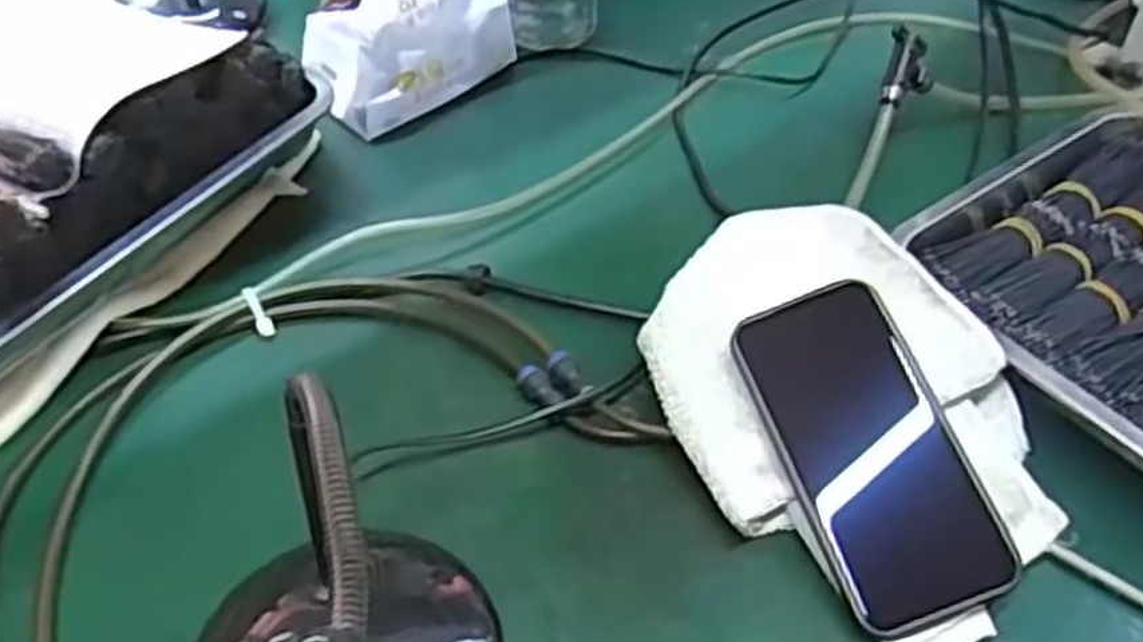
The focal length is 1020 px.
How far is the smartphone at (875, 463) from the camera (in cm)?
49.2
